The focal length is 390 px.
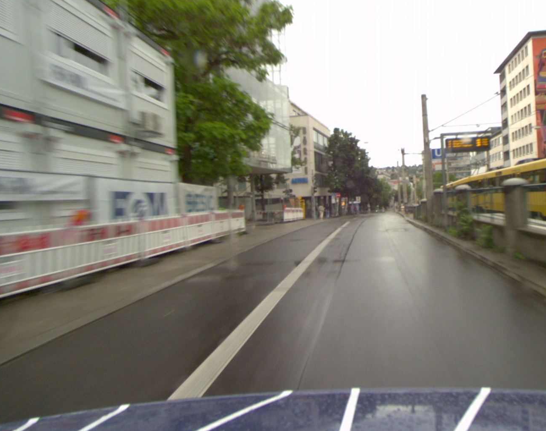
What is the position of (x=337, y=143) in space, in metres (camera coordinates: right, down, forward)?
(9.32, -9.89, 51.88)

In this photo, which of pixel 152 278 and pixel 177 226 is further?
pixel 177 226

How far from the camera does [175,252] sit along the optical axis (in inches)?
448

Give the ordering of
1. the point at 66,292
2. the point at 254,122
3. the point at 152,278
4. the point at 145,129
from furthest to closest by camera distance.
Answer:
the point at 254,122 → the point at 145,129 → the point at 152,278 → the point at 66,292

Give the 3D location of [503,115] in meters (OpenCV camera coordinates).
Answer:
(40.86, -17.72, 60.35)

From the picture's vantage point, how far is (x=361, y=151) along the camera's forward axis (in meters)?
60.6

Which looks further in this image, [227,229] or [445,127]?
[445,127]

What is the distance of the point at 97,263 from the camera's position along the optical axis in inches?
334

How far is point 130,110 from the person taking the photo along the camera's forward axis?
9.99m

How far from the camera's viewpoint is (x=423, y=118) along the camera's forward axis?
17992 mm

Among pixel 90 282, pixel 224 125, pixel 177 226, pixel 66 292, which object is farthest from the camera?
pixel 224 125

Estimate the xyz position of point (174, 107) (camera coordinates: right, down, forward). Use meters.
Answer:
(-2.86, -3.38, 12.78)

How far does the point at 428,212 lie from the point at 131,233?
15.7m

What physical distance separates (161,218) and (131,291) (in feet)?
11.5

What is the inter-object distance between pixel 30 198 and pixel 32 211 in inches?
11.6

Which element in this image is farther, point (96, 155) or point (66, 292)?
point (96, 155)

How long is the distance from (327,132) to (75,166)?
5325 cm

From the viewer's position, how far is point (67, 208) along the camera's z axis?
26.3ft

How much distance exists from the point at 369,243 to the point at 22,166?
30.4 ft

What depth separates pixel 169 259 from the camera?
11.3 metres

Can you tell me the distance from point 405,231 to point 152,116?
11.8 metres

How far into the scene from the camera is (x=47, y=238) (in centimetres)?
759

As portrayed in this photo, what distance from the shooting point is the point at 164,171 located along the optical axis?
37.9ft
